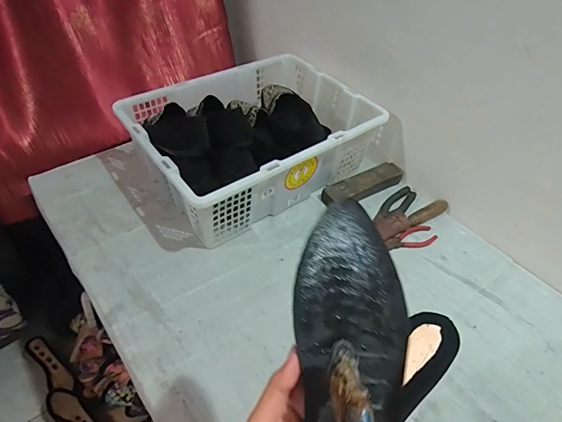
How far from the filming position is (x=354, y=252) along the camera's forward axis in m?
0.273

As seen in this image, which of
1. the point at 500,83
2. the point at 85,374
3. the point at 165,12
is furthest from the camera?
the point at 85,374

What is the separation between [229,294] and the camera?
680mm

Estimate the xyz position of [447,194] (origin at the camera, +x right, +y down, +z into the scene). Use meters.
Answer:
(0.357, -0.036, 0.821)

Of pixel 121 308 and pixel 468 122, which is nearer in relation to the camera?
pixel 121 308

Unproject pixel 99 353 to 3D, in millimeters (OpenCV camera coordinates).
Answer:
(-516, 405, 1087)

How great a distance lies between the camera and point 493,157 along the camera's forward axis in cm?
70.0

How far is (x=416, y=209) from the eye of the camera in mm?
838

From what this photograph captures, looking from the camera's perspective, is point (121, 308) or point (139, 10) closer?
point (121, 308)

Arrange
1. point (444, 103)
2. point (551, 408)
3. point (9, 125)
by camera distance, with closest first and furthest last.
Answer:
point (551, 408)
point (444, 103)
point (9, 125)

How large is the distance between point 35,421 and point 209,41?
1245 mm

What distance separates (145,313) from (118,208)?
0.264 m

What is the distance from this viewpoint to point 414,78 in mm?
781

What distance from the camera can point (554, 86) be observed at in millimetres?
588

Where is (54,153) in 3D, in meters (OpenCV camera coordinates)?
(-0.542, -0.137, 0.917)

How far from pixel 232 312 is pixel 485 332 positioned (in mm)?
430

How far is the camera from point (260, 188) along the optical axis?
699 millimetres

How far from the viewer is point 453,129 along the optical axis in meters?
0.746

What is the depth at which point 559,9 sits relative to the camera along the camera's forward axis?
0.557 metres

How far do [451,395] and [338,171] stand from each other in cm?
48.7

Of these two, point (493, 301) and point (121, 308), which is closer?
point (121, 308)

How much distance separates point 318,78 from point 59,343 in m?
1.224

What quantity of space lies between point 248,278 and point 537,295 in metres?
0.534
